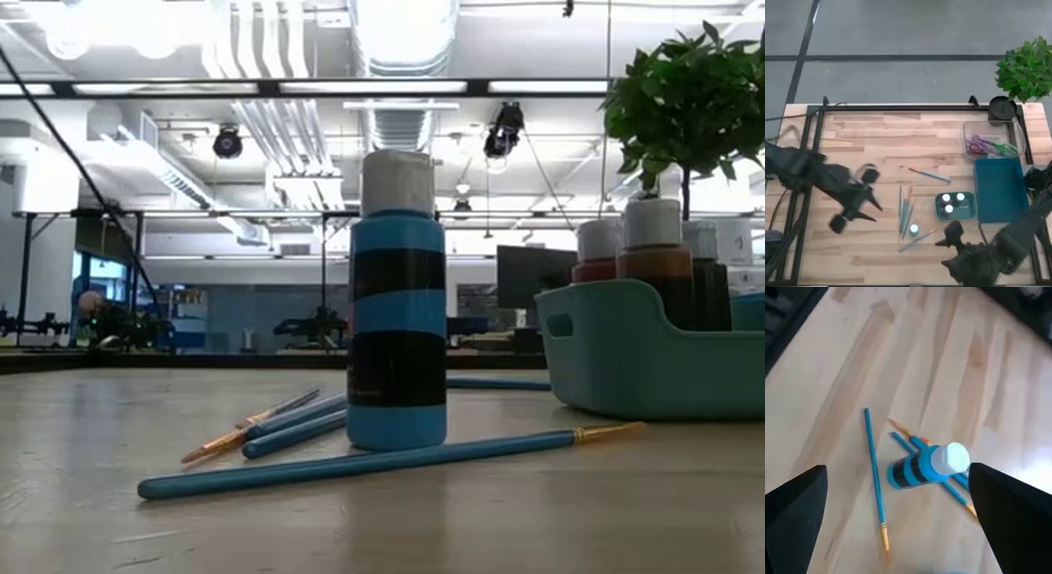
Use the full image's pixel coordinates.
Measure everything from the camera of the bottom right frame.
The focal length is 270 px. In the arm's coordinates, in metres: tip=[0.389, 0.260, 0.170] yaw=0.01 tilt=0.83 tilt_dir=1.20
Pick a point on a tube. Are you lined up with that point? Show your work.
Tube: at (926, 465)
Where the gripper would land if lowered vertically: (822, 516)
Gap right in the picture ≈ 0.076 m
Gap up in the picture ≈ 0.040 m
Picture right, in the arm's axes = (cos(yaw), sin(yaw)) = (cos(0.01), sin(0.01)) = (1.000, 0.010)
Picture up, in the arm's axes = (-sin(yaw), cos(yaw)) = (-0.010, 1.000)
Move = gap right × picture right + gap up × picture up = 0.076 × (1.000, 0.010) + 0.040 × (-0.010, 1.000) = (0.076, 0.041) m
New position = tip + move = (0.389, 0.260) + (0.076, 0.041) = (0.465, 0.301) m
Distance to move = √(0.076² + 0.041²) = 0.086 m
Lined up (within 0.02 m)? 0.086 ≥ 0.02, so no
